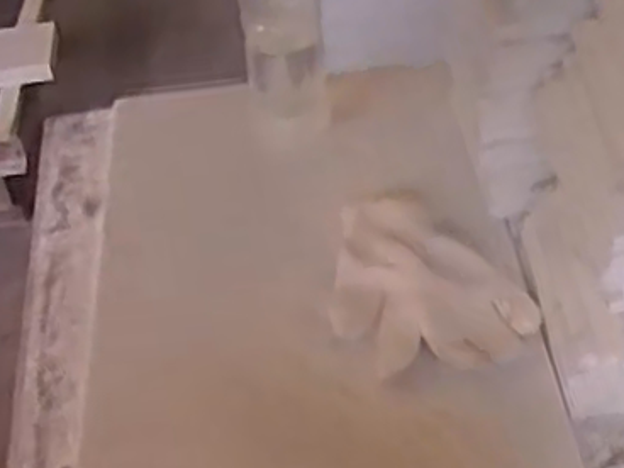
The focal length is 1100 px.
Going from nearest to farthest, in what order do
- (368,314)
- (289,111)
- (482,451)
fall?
(482,451) → (368,314) → (289,111)

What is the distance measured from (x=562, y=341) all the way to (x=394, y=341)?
0.111 meters

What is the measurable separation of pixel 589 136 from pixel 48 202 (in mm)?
454

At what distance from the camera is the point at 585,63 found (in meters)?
0.659

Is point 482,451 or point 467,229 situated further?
point 467,229

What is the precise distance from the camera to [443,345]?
2.379 ft

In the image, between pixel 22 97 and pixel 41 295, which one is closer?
pixel 41 295

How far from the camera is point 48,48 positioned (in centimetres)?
224.3

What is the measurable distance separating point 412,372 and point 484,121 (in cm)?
18.2

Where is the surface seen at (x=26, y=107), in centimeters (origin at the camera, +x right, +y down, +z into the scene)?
(-58.0, -25.7, 222.2)

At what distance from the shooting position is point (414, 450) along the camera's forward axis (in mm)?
664

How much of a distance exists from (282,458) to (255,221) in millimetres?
255

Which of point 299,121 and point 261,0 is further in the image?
point 299,121

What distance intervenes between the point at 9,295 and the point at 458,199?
1471mm

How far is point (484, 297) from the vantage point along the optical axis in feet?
2.463

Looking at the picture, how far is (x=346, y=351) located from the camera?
730 millimetres

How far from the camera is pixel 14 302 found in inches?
82.21

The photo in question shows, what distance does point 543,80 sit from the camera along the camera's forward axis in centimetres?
69.3

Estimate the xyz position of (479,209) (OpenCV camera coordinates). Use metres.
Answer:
(0.123, -0.018, 0.802)

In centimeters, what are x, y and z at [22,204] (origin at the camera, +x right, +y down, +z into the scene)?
(-56.0, -5.9, 213.5)

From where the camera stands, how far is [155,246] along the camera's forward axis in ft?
2.849

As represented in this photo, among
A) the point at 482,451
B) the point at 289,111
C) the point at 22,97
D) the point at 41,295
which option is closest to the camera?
the point at 482,451

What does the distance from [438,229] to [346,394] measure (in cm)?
16.8
